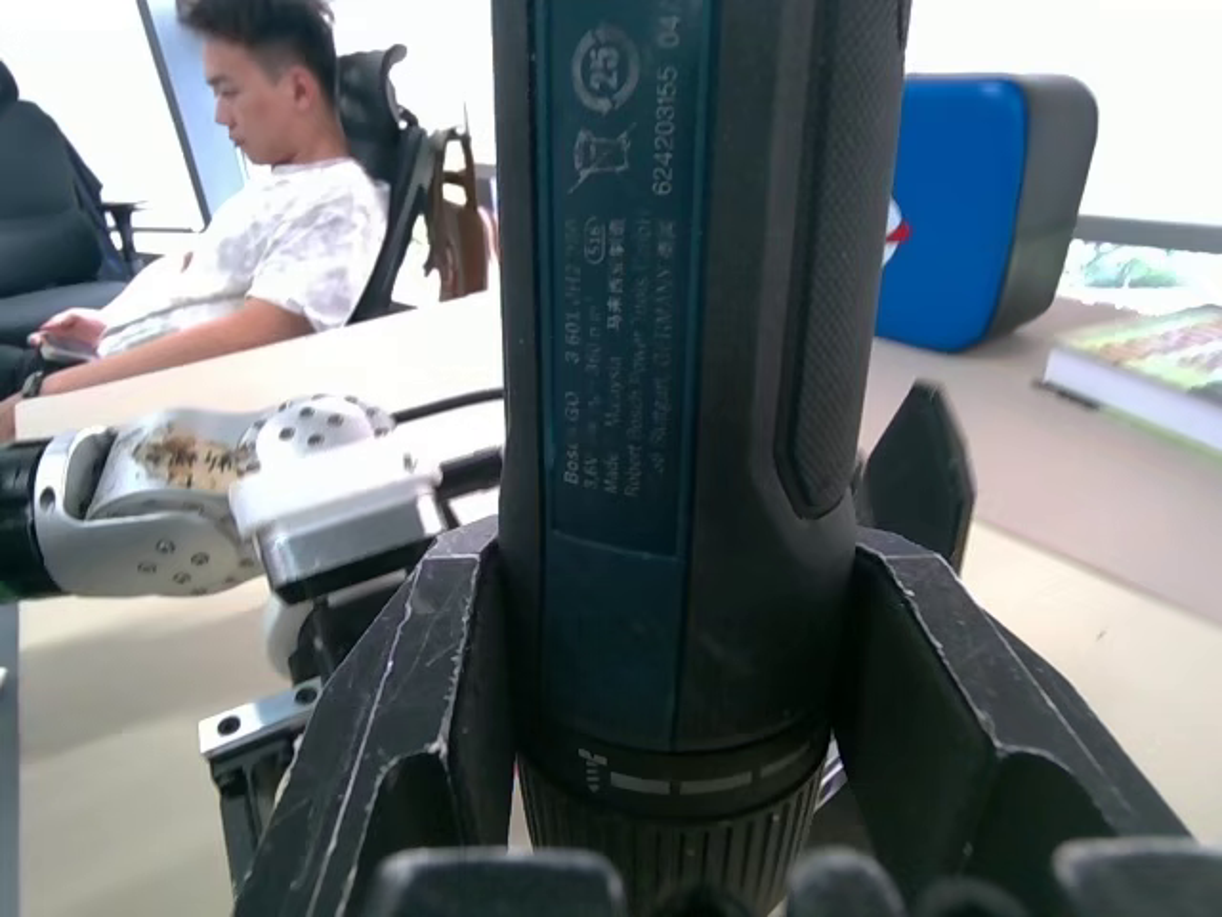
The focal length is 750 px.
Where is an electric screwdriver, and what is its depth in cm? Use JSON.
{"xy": [690, 276], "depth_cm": 6.0}
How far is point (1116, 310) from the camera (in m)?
0.627
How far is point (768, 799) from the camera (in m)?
0.079
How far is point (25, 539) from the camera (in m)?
0.239
